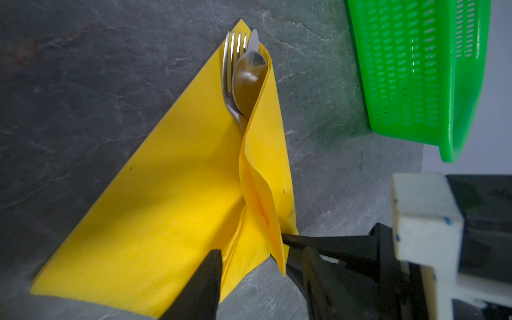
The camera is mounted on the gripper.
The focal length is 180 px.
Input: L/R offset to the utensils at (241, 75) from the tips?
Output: Left by 0.012 m
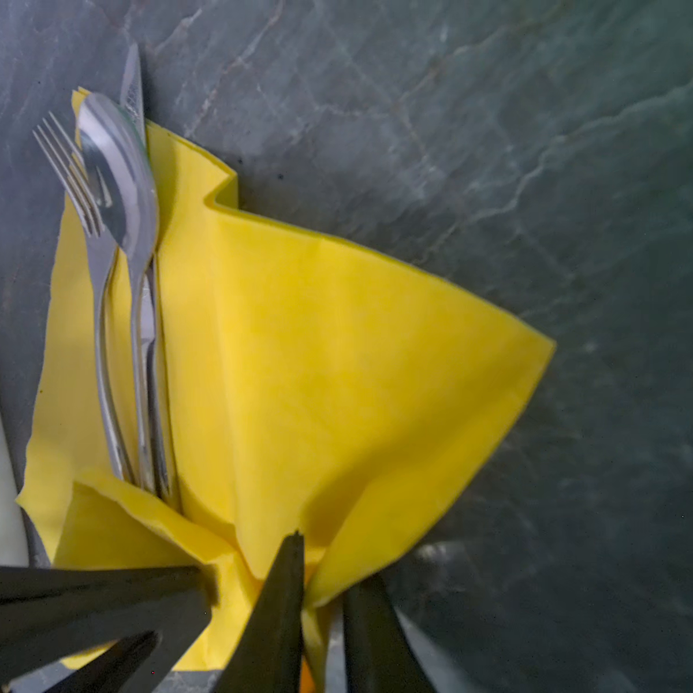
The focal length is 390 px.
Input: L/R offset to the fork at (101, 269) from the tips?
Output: Left by 0.082 m
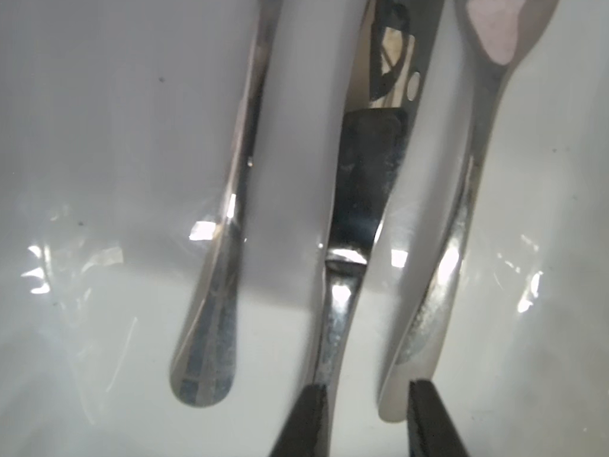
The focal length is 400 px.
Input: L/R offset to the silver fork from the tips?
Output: Right by 0.031 m
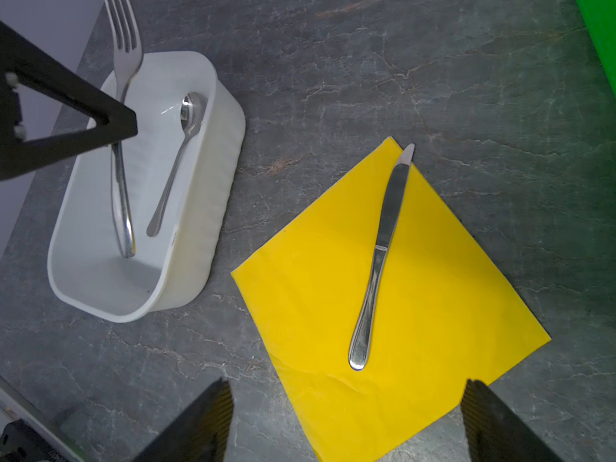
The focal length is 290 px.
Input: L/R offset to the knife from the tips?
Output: Right by 0.033 m
